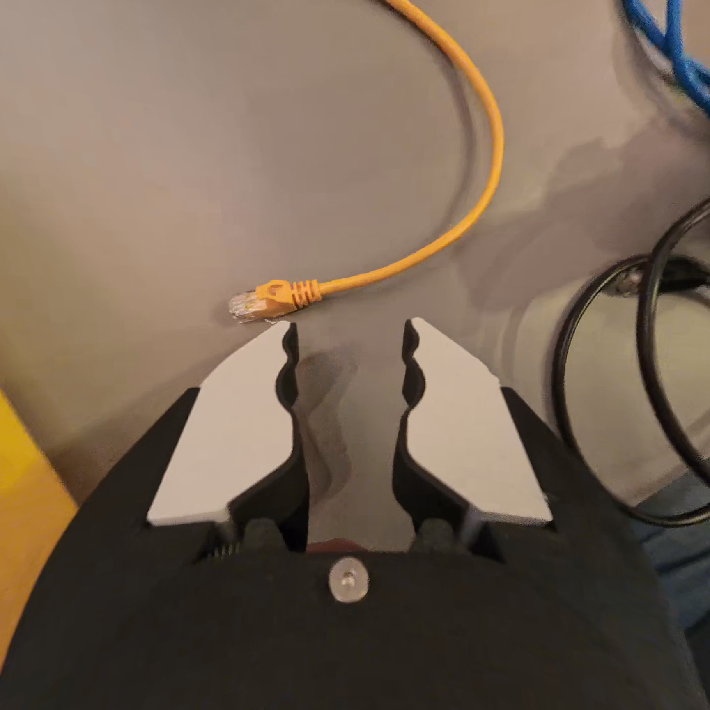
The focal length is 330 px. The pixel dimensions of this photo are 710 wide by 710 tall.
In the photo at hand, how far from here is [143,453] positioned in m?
0.073

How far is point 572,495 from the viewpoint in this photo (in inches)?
2.57

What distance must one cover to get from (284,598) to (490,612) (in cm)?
2.9

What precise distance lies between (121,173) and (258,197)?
0.196ft

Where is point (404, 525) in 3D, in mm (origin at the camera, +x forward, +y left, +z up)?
(167, -25, -85)

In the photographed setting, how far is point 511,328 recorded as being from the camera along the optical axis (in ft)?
0.579

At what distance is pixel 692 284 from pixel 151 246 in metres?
0.274

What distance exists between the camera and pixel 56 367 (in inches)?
5.53

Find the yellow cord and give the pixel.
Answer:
(488, 197)

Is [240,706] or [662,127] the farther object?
[662,127]

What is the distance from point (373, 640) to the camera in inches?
1.72

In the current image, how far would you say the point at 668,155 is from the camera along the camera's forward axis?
19.1 centimetres

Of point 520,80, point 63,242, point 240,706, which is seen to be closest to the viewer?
point 240,706

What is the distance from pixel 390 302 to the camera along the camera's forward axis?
0.543ft

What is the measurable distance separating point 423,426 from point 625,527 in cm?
4.0

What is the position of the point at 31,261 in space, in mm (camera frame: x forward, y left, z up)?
(139, 138, 40)

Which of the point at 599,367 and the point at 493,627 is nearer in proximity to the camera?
the point at 493,627

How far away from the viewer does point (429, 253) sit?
0.157 m
